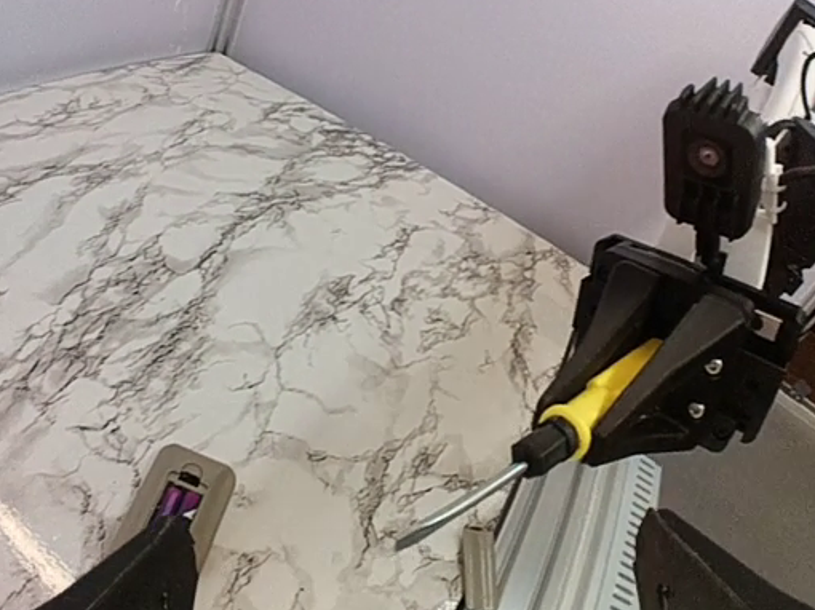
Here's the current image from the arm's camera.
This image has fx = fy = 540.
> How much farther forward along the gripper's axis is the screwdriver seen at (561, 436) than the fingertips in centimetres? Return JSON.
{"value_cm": 5.8}
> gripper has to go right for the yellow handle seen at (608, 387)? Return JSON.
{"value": true}
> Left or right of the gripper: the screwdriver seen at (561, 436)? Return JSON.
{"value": "right"}
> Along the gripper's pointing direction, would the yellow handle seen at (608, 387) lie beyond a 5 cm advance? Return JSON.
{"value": true}
